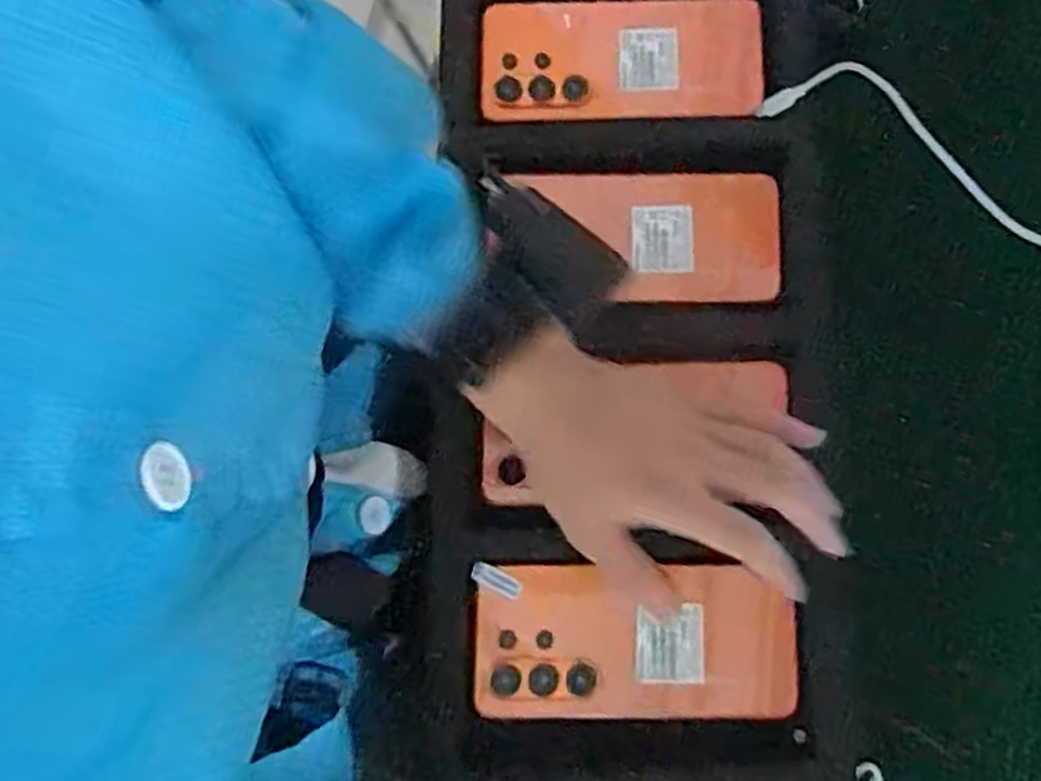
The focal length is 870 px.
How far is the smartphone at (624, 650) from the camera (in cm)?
46.0
